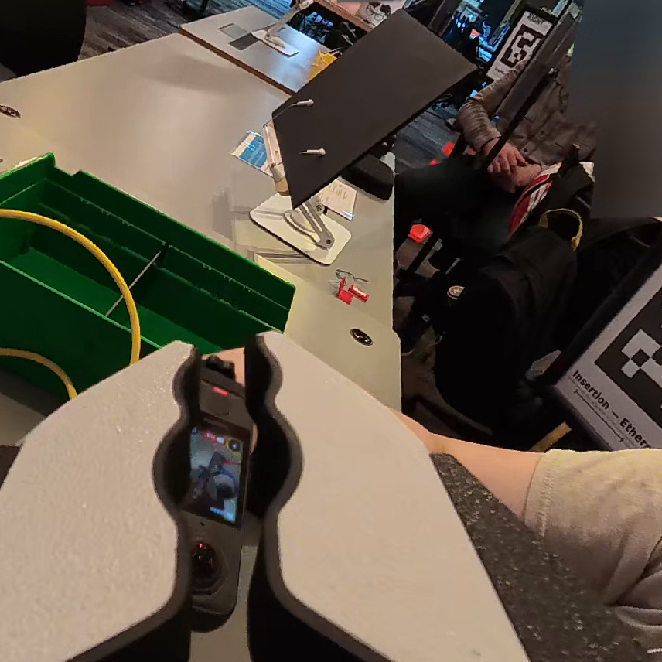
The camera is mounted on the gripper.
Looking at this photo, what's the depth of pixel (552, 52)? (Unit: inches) about 77.0 in
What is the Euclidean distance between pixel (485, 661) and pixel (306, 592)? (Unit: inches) about 0.8 in
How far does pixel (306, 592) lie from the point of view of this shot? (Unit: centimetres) about 7.1 cm
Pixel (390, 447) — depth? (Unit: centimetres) about 9.7 cm
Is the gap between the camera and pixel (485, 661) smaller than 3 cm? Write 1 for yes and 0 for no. 0
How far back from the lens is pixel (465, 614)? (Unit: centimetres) about 7.1 cm
